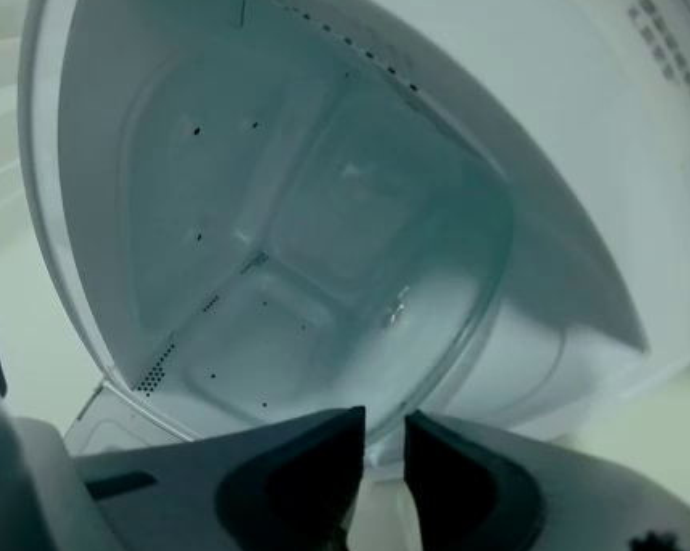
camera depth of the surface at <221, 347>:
27 centimetres
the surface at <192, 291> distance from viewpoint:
25 centimetres
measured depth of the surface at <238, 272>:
34 centimetres
